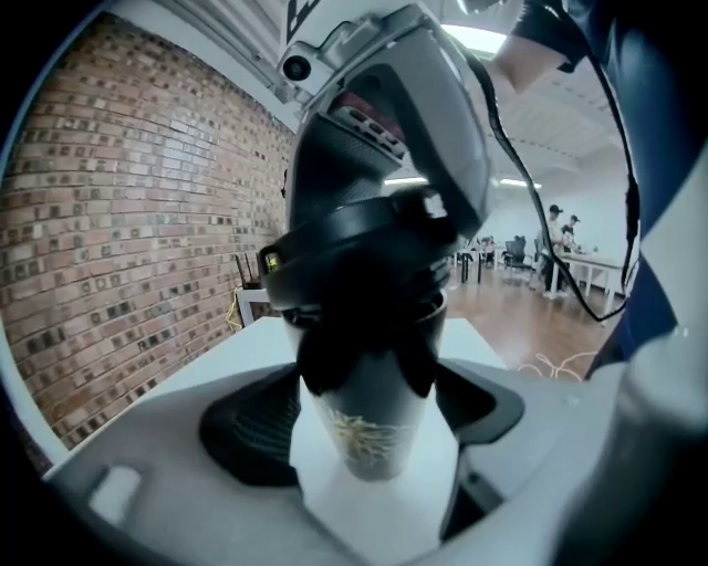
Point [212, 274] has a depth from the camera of eight hundred thirty-seven millimetres.
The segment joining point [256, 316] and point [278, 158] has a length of one thousand five hundred six millimetres.
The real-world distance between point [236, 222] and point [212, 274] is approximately four hundred nine millimetres.
